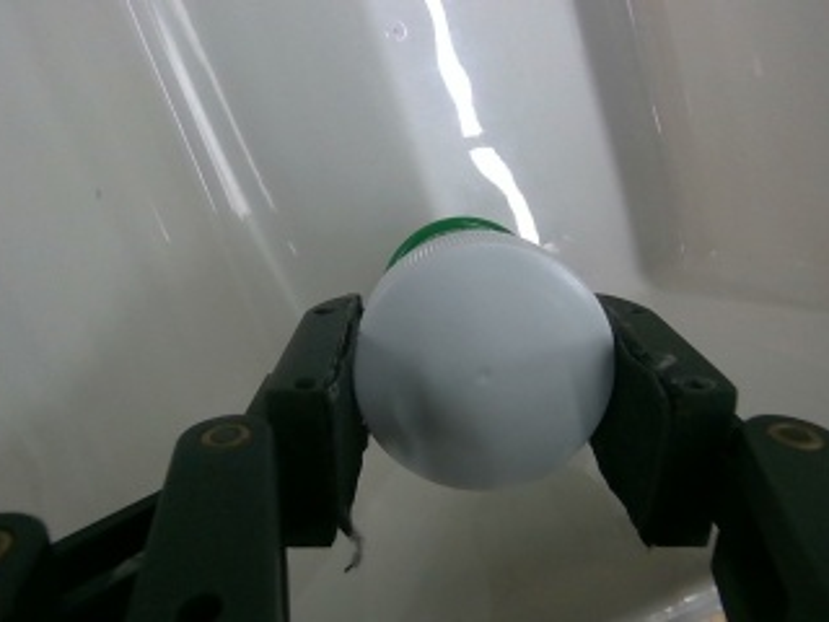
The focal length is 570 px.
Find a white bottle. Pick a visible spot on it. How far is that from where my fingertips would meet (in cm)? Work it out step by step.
Where the fingertips would meet: at (473, 343), depth ≈ 11.2 cm
White bottle: at (485, 340), depth ≈ 8.7 cm
Forward = object depth - fingertip depth = 8.7 - 11.2 = -2.5 cm
Right of the fingertips ≈ 0.0 cm
Down from the fingertips ≈ -0.2 cm
Distance = sqrt(forward^2 + right^2 + down^2) = sqrt((-2.5)^2 + 0.0^2 + (-0.2)^2) = 2.5 cm
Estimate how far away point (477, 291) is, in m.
0.086
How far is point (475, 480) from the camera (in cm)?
9.2
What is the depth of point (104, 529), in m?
0.063
